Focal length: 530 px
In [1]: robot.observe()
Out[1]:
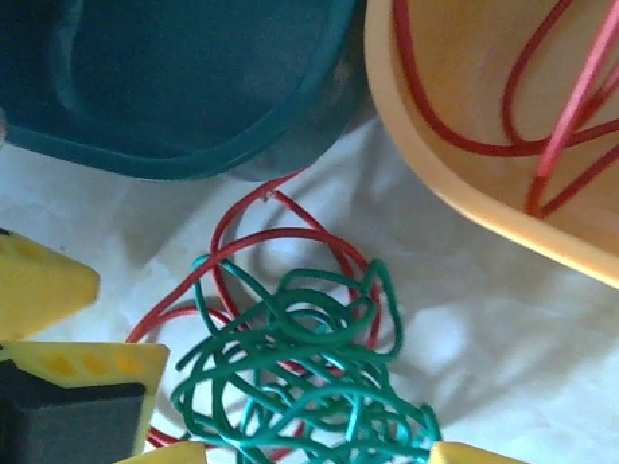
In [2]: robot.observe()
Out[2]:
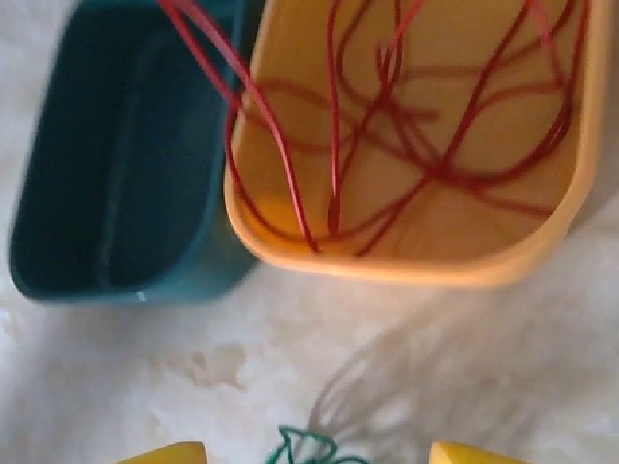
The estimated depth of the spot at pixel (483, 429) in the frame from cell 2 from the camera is 9.1 inches.
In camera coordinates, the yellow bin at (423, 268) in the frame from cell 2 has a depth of 8.2 inches.
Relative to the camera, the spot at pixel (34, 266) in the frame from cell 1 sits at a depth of 7.2 inches.
